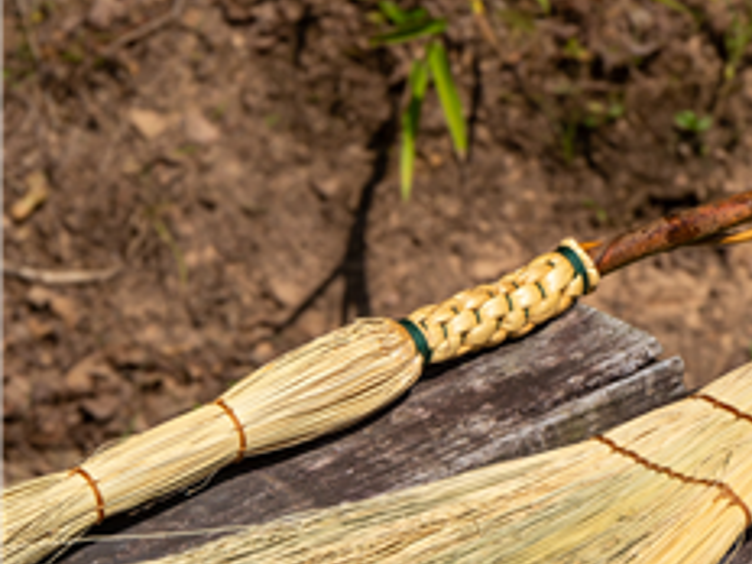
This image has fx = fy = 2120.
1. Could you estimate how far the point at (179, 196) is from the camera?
138 cm
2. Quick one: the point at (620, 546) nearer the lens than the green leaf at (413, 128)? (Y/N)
Y
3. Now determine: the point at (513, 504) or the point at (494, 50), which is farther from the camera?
The point at (494, 50)
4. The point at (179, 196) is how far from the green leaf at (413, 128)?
17 cm
